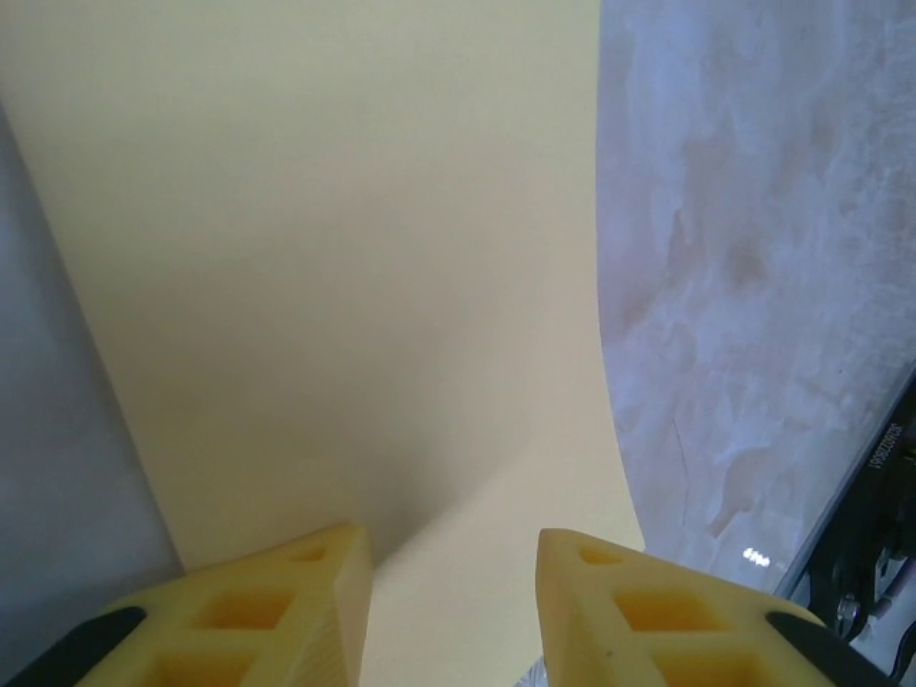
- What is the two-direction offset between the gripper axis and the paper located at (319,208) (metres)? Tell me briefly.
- Go 0.020 m left and 0.054 m up.
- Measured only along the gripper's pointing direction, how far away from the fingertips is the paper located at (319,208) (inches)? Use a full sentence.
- The paper located at (319,208) lies ahead of the gripper tips, along the gripper axis, by 0.5 in.
